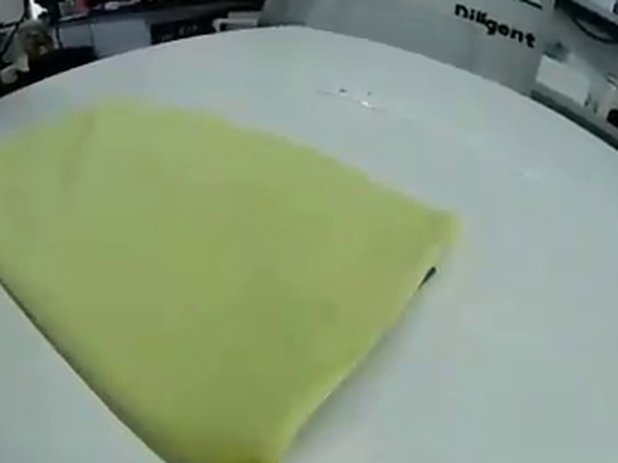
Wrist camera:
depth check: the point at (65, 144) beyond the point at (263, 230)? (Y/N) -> Y
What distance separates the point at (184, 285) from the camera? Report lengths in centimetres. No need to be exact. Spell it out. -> Seventeen centimetres
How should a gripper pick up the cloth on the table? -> Pinch an edge or corner, then lift.
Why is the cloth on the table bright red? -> The cloth isn't red; it's a yellow-green colour.
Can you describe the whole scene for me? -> A yellow-green piece of fabric lies flat on a smooth white table with a curved edge. Behind the table is a grey surface with dark lettering, and there is assorted clutter in the background on both sides.
